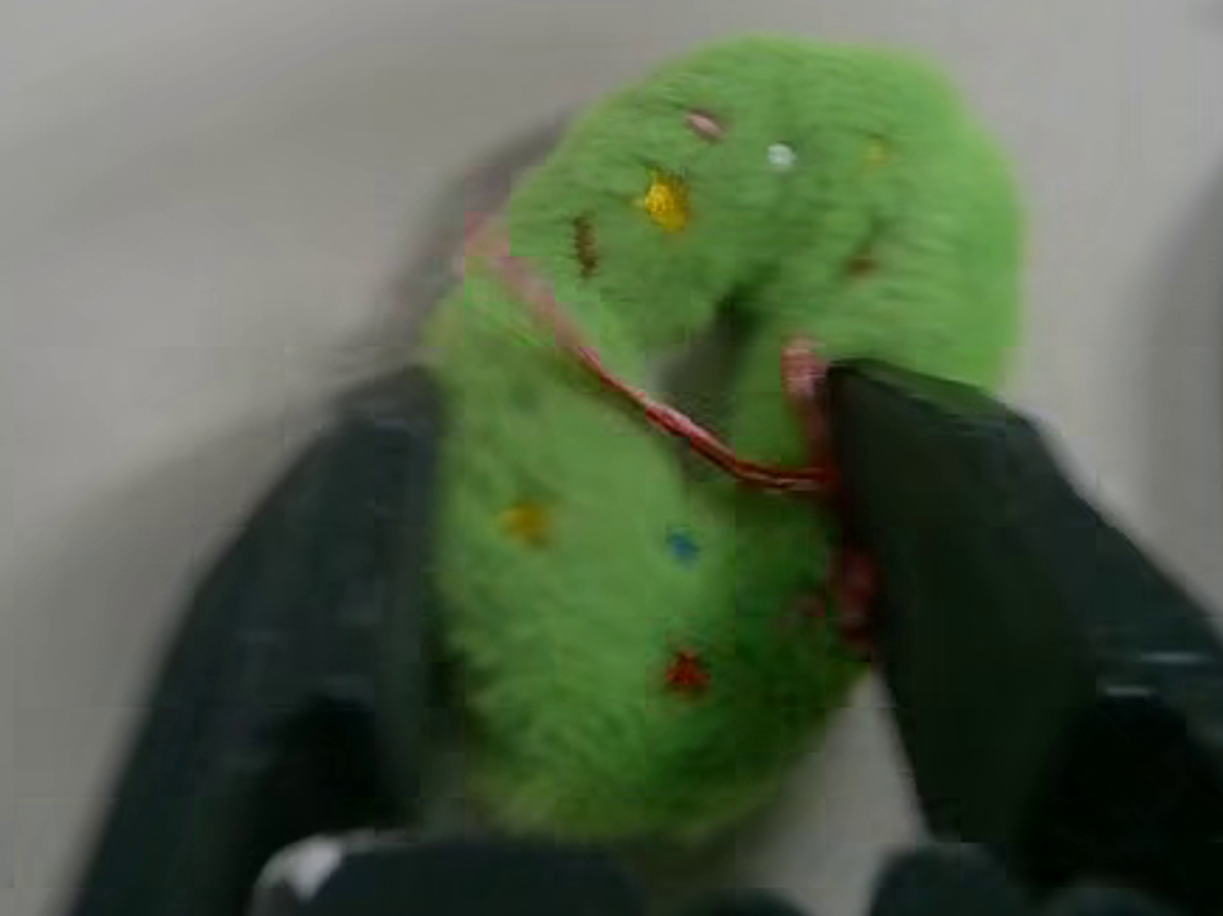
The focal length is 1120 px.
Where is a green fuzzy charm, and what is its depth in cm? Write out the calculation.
Pixel: (781, 190)
Edge pixels: (489, 816), (864, 45)
Size in the image = √((864 − 489)² + (816 − 45)²) = 857 px
Real size ≈ 8.2 cm
Depth = focal length × real size / size in the image = 1120 × 8.2 / 857 = 10.7 cm
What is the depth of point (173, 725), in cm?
6.4
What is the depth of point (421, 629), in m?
0.082
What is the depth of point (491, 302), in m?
0.106
